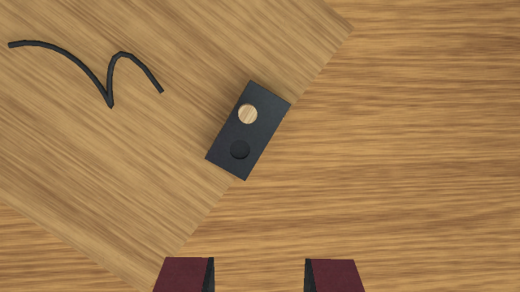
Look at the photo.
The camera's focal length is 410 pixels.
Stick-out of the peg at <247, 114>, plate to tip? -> 2.2 centimeters
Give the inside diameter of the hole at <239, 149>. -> 2.4 centimeters
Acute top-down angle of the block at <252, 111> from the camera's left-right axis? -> 59°
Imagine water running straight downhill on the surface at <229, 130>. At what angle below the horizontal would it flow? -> 0°
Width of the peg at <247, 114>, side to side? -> 2.1 centimeters
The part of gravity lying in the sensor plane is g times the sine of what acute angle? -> 11°
